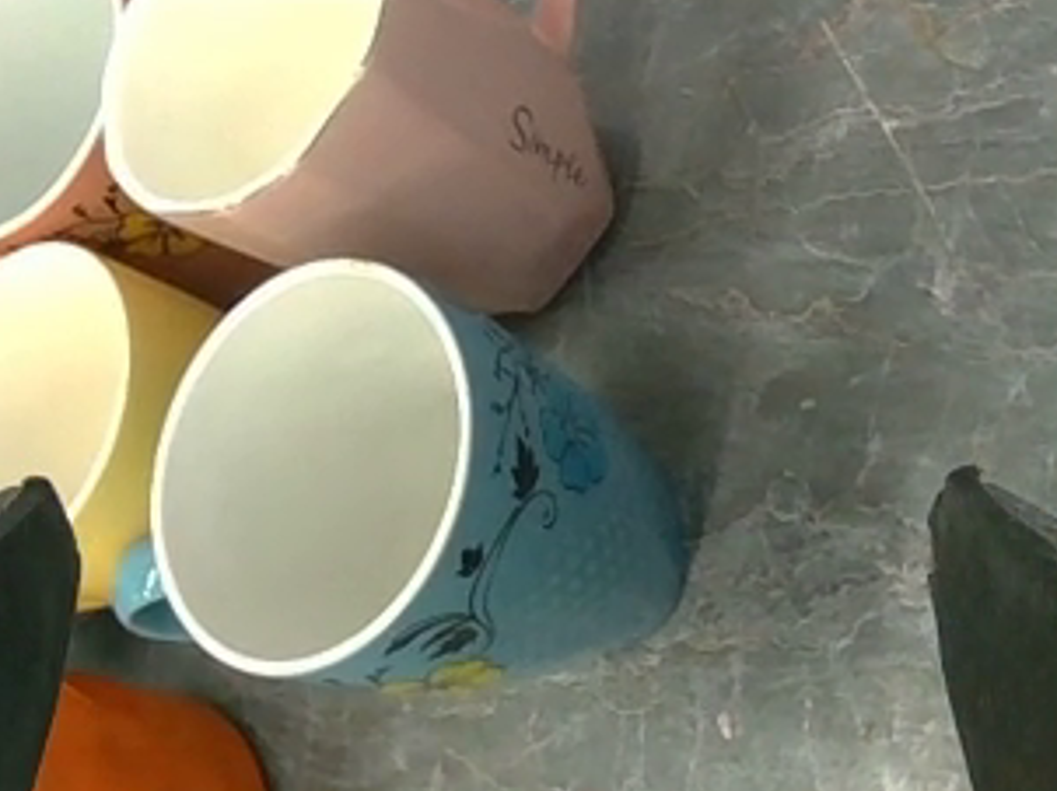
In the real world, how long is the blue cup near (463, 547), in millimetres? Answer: 119 millimetres
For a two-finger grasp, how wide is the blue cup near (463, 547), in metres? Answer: 0.070 metres
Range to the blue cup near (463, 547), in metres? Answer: 0.266 metres
